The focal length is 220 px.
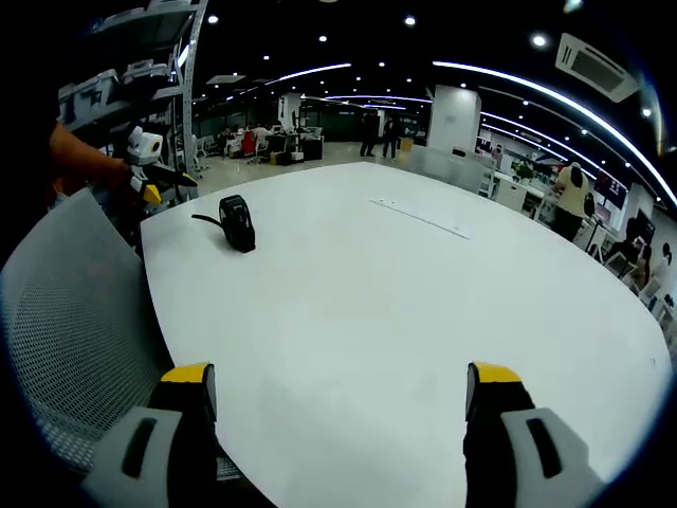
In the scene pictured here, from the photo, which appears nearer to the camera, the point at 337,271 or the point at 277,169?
the point at 337,271

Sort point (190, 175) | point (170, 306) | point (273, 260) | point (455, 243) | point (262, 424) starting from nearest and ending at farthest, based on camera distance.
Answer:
point (262, 424)
point (170, 306)
point (273, 260)
point (455, 243)
point (190, 175)

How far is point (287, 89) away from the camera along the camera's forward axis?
16.015 ft

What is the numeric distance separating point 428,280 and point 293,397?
0.877 feet

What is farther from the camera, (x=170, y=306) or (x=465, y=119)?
(x=465, y=119)

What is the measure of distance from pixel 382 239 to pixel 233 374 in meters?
0.36

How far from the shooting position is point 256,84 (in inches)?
175.13

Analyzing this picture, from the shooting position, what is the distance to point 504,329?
0.26 m

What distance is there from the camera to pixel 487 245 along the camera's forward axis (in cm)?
48.0

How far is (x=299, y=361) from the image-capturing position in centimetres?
21.5

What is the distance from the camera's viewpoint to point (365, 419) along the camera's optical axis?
6.58 inches

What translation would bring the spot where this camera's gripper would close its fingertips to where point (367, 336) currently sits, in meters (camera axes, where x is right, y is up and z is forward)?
(0.025, -0.025, 0.126)

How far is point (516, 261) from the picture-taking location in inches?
16.78

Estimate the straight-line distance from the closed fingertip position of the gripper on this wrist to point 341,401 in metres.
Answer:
0.09

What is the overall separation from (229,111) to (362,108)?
3872mm

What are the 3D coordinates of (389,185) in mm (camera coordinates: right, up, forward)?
(181, 292, 809)

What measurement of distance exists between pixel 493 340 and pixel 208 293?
0.41 meters

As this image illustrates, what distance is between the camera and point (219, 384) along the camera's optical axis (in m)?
0.18

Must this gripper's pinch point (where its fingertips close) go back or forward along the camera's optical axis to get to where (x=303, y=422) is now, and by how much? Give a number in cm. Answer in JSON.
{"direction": "forward", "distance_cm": 3.5}

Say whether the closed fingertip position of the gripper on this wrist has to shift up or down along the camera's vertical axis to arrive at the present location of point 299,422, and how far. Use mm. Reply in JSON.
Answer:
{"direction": "down", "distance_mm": 82}

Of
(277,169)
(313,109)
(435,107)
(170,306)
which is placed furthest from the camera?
(313,109)

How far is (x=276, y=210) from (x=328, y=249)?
0.735 ft

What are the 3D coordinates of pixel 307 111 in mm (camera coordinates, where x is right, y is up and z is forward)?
(-961, 4097, 5052)

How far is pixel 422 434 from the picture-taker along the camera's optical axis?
152 mm

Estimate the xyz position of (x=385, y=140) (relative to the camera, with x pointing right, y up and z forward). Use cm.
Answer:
(114.8, 325.4, 527.6)

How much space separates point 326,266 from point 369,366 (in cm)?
18.3
